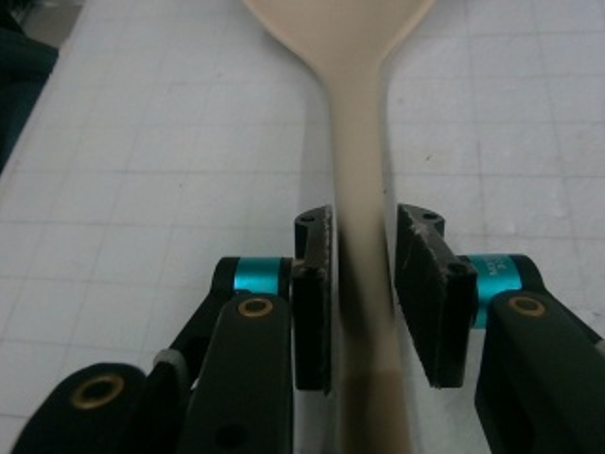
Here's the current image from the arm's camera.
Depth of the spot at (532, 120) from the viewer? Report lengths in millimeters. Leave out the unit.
127

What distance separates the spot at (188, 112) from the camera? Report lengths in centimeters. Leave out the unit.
15.4

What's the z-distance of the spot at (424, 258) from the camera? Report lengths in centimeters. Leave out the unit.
7.4

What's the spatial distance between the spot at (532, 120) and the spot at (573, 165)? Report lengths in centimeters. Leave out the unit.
2.0

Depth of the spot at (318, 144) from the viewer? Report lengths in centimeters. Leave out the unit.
13.7

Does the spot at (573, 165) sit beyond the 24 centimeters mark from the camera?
No

